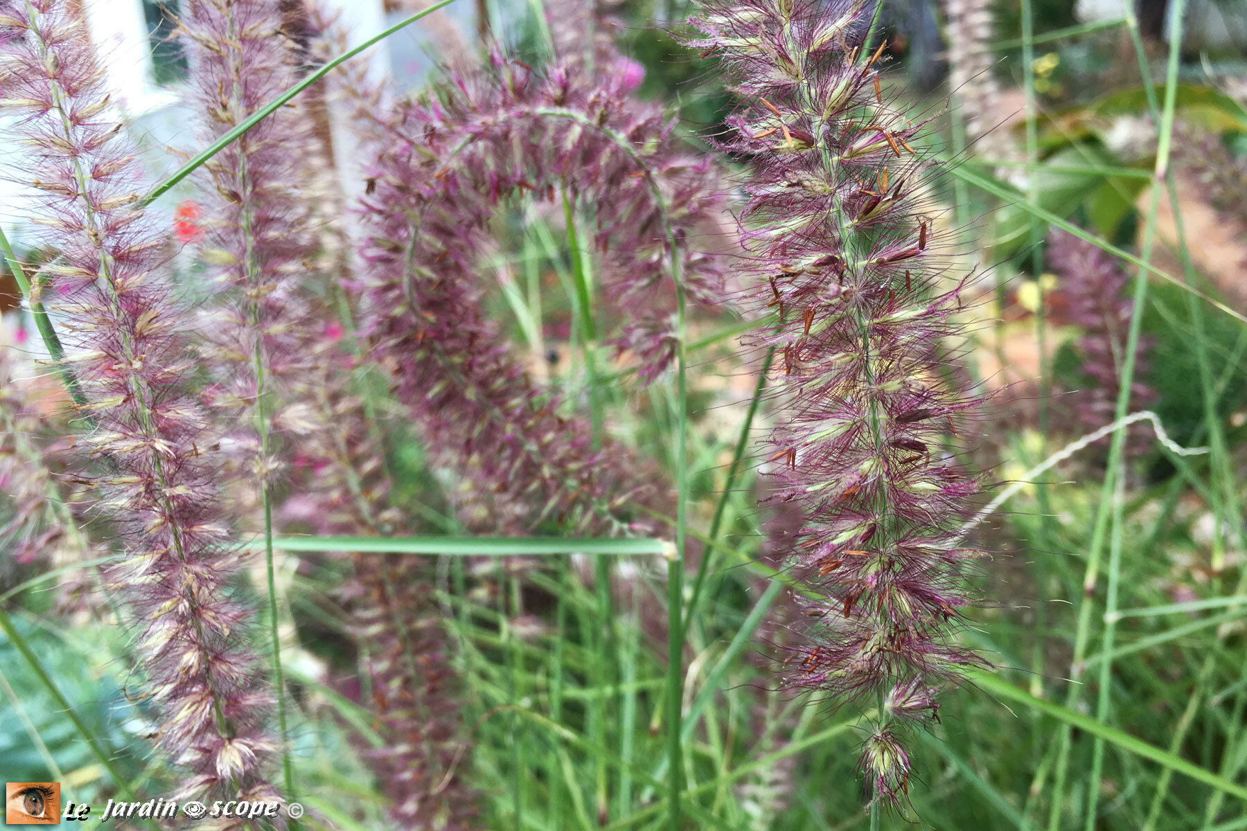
The camera is separated from the green leaf at (472, 545) by 9.7 inches.
Seen from the camera, the ornamental grass flower head at (448, 269) lies at a depth of 11.8 inches.
Point (533, 460) lies at roughly 12.0 inches from the camera.
From the lens, point (480, 165) is about 11.2 inches away.
The estimated depth of point (583, 491) from the camera is 11.9 inches.
Point (57, 202) lies at roughly 9.1 inches from the camera.
The ornamental grass flower head at (448, 269) and the green leaf at (472, 545) sit about 3.4 inches from each other.
